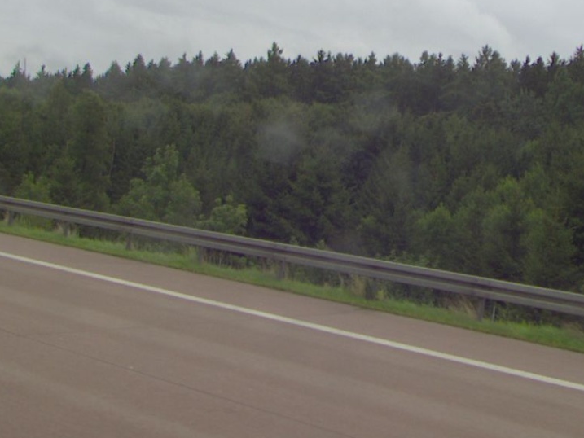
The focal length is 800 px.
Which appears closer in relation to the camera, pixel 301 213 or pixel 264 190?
pixel 301 213

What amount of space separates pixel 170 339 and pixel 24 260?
629cm

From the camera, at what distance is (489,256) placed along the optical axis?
47055 mm

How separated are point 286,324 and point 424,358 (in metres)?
1.99

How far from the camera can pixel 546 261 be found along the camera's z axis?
41.1 metres

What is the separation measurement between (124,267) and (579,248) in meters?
35.2

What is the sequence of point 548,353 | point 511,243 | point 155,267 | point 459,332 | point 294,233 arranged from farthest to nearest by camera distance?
1. point 294,233
2. point 511,243
3. point 155,267
4. point 459,332
5. point 548,353

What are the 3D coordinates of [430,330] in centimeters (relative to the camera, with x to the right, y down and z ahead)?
(200, 155, 1153)

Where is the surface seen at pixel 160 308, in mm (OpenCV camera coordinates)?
(-1645, 1100, 10330)

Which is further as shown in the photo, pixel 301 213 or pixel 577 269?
pixel 301 213

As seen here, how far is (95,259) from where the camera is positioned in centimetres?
1544

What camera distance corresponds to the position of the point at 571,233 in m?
40.7

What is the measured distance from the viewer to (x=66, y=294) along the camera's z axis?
34.5 feet

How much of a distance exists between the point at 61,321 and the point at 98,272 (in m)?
4.80

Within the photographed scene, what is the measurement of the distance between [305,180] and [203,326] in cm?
4538

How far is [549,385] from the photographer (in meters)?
8.32

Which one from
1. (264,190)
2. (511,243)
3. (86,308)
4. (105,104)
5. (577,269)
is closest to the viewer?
(86,308)

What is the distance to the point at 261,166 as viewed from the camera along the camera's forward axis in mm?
57626

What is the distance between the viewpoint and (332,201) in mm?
54696

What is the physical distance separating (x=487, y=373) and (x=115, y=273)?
701 centimetres

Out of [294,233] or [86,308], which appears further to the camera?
[294,233]

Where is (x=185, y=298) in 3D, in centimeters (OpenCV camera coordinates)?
(-148, 107, 1140)

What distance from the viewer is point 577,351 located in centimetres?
1132
